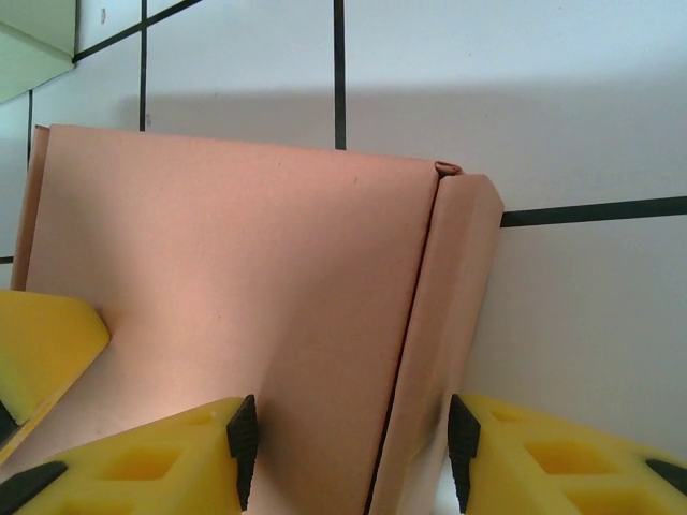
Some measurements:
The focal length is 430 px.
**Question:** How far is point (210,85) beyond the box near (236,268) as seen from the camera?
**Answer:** Point (210,85) is 6.2 cm farther back.

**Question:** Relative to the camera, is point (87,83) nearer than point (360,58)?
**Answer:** no

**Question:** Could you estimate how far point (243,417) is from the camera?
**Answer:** It's 8.2 cm away.

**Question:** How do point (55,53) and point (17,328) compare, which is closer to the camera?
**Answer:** Point (17,328).

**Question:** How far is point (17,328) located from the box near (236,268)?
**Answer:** That's roughly 5.2 cm.

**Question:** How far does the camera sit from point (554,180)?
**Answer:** It's roughly 10.3 cm from the lens.

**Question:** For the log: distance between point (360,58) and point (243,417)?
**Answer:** The distance is about 10.9 cm.

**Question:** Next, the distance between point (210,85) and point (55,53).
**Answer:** They're about 10.0 cm apart.

